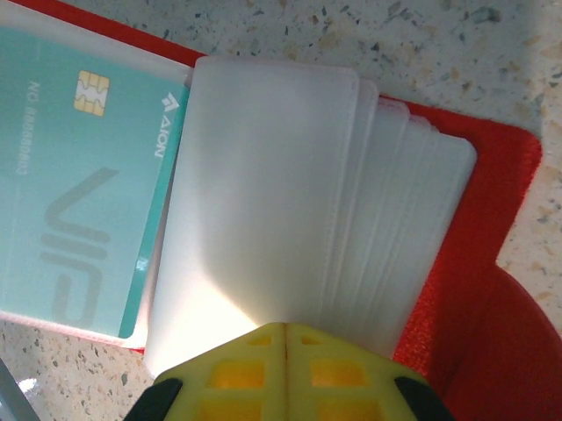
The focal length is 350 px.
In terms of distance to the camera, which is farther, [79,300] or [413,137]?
[79,300]

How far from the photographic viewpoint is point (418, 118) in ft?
0.256

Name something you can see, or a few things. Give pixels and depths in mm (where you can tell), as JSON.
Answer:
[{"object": "card holder", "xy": [492, 211], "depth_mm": 75}, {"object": "teal card", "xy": [80, 175], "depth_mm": 103}, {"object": "clear sleeves", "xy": [264, 202]}]

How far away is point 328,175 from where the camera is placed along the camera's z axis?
0.080 meters

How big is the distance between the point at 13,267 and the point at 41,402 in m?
0.098

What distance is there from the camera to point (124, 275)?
4.41 inches

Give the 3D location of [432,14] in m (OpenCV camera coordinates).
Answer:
(0.036, -0.048, 0.081)

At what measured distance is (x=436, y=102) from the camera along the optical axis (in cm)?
8.1

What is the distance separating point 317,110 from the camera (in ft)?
0.255

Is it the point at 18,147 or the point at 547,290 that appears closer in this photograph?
the point at 547,290

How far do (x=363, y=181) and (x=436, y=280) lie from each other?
0.029 metres

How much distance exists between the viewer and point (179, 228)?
3.80 inches

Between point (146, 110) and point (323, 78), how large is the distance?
0.055 meters

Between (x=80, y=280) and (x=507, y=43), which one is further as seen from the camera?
(x=80, y=280)

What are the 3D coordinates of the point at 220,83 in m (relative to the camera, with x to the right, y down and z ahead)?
(-0.015, -0.033, 0.086)

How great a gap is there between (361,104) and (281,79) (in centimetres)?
1.9

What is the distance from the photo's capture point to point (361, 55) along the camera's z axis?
8.9 cm

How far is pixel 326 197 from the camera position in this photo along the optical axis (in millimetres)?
81
